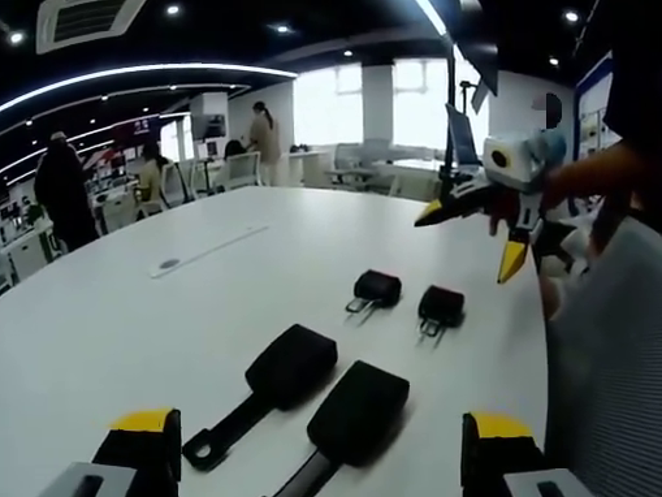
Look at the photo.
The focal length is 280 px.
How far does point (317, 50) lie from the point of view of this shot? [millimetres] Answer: 3600 mm, roughly.
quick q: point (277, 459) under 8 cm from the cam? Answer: nope
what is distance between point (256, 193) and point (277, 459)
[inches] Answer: 37.0 in or so.
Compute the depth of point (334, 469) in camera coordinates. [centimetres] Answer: Somewhere near 14.8 cm.
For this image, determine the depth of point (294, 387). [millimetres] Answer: Somewhere near 198 mm.
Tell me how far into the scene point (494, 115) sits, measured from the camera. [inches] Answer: About 122.2 in.
